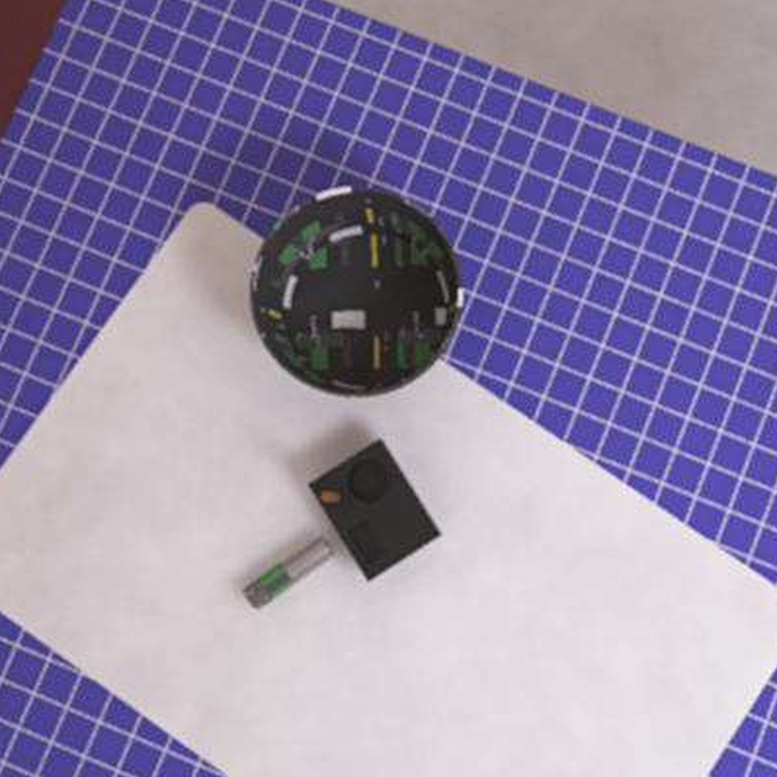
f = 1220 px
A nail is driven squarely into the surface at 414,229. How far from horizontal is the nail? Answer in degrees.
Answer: 9
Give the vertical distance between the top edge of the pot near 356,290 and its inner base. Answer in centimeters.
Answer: 7.5
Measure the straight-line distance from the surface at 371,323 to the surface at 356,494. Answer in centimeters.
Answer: 12.3
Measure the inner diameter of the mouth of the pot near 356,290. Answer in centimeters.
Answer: 13.5
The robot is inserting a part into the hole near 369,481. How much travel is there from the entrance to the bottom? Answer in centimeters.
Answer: 1.8
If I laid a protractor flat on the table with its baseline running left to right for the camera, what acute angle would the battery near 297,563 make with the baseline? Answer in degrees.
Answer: 35
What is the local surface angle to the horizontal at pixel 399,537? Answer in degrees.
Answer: 0
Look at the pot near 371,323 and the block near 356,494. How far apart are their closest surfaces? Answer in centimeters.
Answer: 3.0
